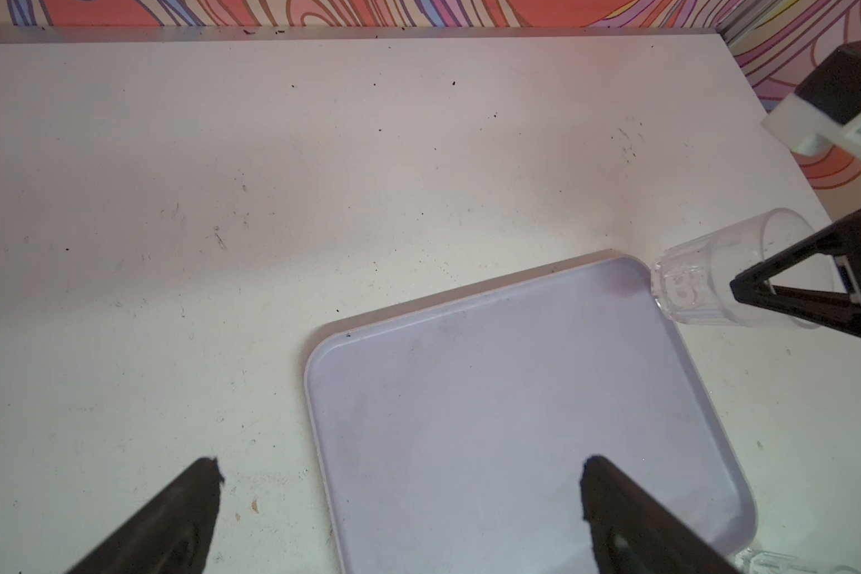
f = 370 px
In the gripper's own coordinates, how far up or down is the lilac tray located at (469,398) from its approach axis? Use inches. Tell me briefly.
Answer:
You'd move 6.1 inches down.
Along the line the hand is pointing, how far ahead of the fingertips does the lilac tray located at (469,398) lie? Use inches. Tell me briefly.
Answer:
I'd say 7.2 inches.
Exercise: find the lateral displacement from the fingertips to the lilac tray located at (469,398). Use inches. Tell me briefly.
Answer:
Probably 2.5 inches right.
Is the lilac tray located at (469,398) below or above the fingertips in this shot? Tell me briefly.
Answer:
The lilac tray located at (469,398) appears above the fingertips in the shot.
